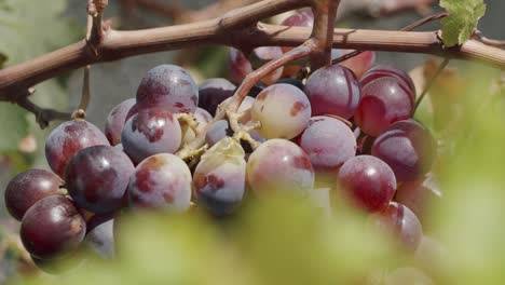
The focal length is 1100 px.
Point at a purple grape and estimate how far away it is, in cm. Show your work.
Pixel: (220, 177)
Edge pixels: (214, 214), (229, 137)
Size in pixels = √((229 − 214)² + (214 − 137)²) = 78 px
Physical size ≈ 2.1 cm
Depth = focal length × physical size / size in pixels = 1100 × 2.1 / 78 = 29.6 cm
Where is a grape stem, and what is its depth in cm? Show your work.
Pixel: (431, 83)
Edge pixels: (414, 112), (447, 58)
Size in pixels = √((447 − 414)² + (112 − 58)²) = 63 px
Physical size ≈ 2.0 cm
Depth = focal length × physical size / size in pixels = 1100 × 2.0 / 63 = 34.9 cm
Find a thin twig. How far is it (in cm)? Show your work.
Pixel: (404, 29)
Edge pixels: (331, 63), (446, 12)
Size in pixels = √((446 − 331)² + (63 − 12)²) = 126 px
Physical size ≈ 4.0 cm
Depth = focal length × physical size / size in pixels = 1100 × 4.0 / 126 = 34.9 cm
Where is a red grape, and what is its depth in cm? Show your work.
Pixel: (98, 178)
Edge pixels: (82, 207), (115, 148)
Size in pixels = √((115 − 82)² + (207 − 148)²) = 68 px
Physical size ≈ 1.9 cm
Depth = focal length × physical size / size in pixels = 1100 × 1.9 / 68 = 30.7 cm
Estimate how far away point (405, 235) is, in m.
0.307
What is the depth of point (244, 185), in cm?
30.0
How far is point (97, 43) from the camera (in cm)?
34.7
